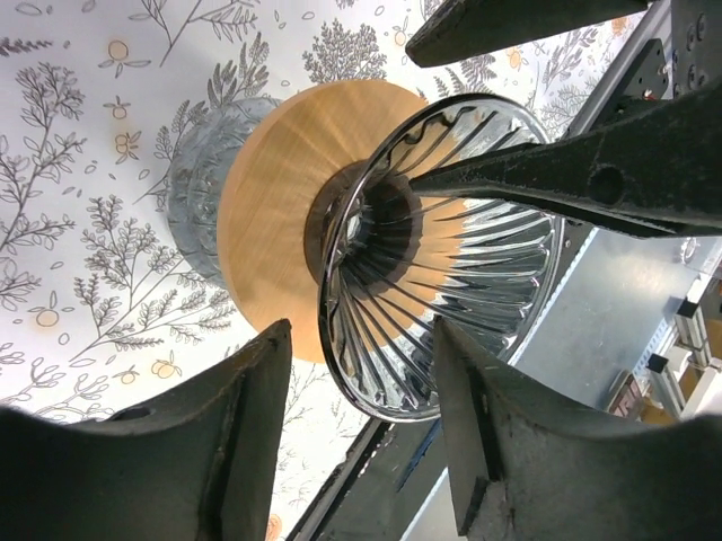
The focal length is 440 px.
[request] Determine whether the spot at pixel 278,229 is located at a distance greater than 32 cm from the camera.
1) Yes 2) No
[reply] 2) No
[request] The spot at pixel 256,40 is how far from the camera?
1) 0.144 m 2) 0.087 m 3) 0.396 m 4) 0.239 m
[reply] 4) 0.239 m
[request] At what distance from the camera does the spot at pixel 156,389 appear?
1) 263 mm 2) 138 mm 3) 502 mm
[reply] 1) 263 mm
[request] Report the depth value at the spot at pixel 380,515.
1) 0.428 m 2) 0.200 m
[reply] 1) 0.428 m
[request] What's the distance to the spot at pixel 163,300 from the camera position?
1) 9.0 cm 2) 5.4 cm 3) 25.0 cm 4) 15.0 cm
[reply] 3) 25.0 cm
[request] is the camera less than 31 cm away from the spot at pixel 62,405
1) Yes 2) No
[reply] 1) Yes
